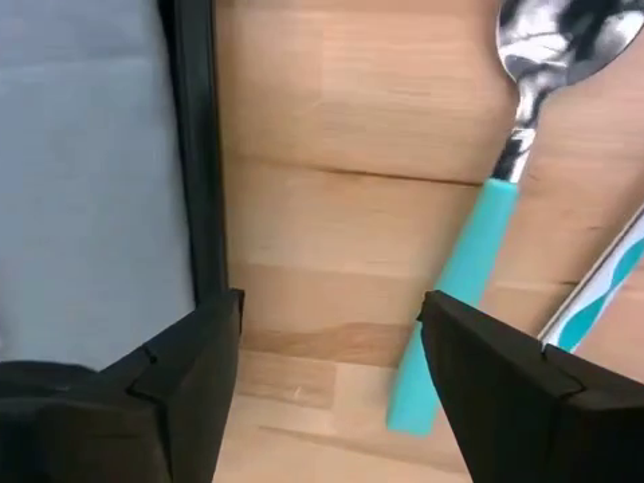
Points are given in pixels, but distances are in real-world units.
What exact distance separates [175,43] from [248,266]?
3.34 inches

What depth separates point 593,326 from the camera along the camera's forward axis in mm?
174

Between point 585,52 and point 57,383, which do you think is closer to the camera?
point 585,52

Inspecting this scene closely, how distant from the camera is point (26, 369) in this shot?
192 mm

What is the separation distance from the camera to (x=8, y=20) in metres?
0.138

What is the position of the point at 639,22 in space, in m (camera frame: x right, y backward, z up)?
(0.085, -0.121, 0.059)

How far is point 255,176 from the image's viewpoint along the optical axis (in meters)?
0.159

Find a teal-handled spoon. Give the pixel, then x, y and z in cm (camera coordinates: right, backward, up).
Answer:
[503,201], at (5.8, -14.3, 1.3)

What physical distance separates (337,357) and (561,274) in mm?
94

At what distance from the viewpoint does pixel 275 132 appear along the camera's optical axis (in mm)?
151

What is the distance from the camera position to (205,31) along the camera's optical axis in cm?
12.2

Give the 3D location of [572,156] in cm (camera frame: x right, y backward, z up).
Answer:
(8.2, -14.7, 2.8)

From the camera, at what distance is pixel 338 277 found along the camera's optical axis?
0.568 feet

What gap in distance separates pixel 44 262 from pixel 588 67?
0.665ft

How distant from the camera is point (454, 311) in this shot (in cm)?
9.2

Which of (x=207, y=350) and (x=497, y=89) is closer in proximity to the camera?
(x=207, y=350)

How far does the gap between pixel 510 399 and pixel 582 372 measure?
0.038 feet

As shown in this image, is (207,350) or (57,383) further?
(57,383)
